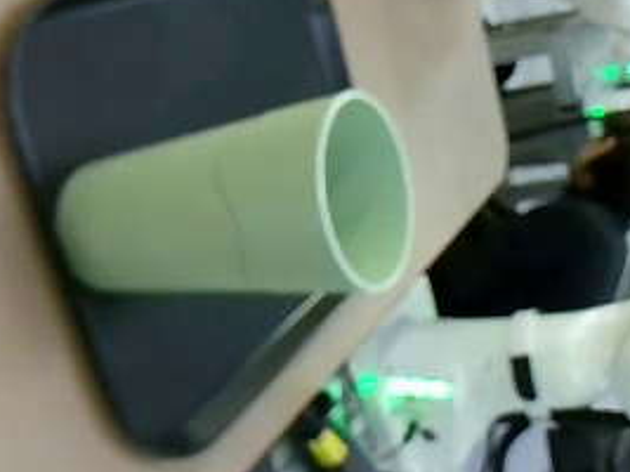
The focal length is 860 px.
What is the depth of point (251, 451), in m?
0.535
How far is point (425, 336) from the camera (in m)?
1.032
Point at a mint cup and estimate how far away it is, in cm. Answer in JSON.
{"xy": [286, 201], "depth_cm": 33.0}
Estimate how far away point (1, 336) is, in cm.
36.6
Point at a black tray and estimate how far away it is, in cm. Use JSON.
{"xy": [140, 60], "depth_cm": 46.6}
